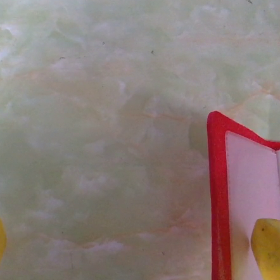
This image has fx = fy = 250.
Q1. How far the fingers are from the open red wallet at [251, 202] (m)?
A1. about 0.053 metres

